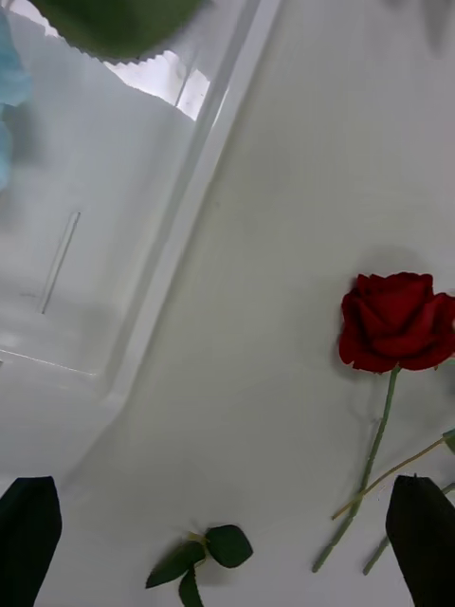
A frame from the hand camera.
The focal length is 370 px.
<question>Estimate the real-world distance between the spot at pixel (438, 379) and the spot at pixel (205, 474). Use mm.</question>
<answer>253</answer>
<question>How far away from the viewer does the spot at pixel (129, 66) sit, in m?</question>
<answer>0.238</answer>
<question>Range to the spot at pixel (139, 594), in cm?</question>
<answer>31.9</answer>
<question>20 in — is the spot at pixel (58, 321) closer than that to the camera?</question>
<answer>Yes</answer>
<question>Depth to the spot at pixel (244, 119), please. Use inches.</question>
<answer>10.9</answer>
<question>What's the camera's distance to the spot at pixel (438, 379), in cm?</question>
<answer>37.9</answer>
